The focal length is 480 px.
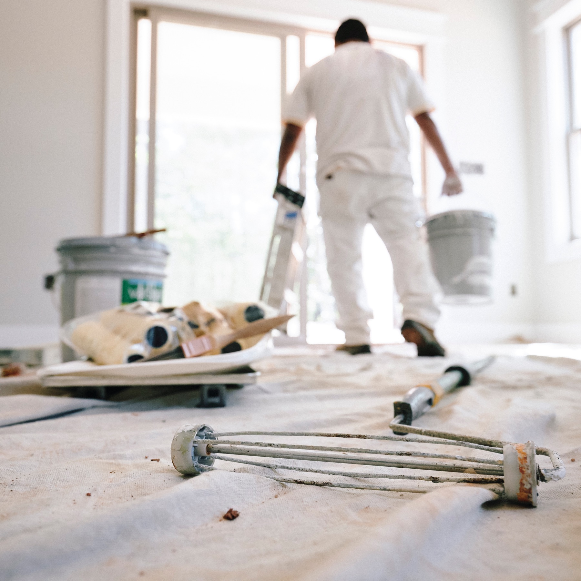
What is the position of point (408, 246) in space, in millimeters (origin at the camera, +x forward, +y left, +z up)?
(2117, -523, 197)

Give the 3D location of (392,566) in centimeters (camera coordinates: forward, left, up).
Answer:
(31, -7, -18)

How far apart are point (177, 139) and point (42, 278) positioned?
1.36m

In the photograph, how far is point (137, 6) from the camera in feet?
10.6

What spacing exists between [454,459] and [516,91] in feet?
13.8

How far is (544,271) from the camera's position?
3684 millimetres

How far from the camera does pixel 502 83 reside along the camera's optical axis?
12.7ft

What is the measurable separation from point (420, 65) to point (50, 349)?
3360 millimetres

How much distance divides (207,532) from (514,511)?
0.29 meters

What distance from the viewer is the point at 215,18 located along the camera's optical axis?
3.35m

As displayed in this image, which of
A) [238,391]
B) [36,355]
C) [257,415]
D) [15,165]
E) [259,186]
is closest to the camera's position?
[257,415]

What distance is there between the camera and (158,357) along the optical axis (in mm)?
1027

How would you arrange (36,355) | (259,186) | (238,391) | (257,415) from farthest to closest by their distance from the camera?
(259,186) > (36,355) > (238,391) > (257,415)

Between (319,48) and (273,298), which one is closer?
(273,298)

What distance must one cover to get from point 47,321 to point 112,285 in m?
1.70

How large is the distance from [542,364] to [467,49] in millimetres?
3115

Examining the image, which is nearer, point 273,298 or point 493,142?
point 273,298

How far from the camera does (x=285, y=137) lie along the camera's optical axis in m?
2.20

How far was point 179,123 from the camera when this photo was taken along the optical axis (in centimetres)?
351

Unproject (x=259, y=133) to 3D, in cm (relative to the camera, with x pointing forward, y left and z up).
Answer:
(364, 23, 120)

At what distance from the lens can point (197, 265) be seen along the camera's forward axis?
11.6 feet

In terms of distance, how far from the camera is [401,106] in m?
2.16
